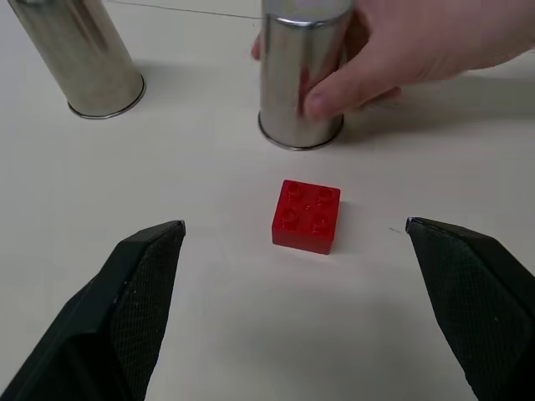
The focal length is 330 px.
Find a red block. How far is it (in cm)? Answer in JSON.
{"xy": [307, 215], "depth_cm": 17.4}
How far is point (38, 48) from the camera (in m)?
0.209
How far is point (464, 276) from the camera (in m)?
0.074
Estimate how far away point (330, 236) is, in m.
0.168
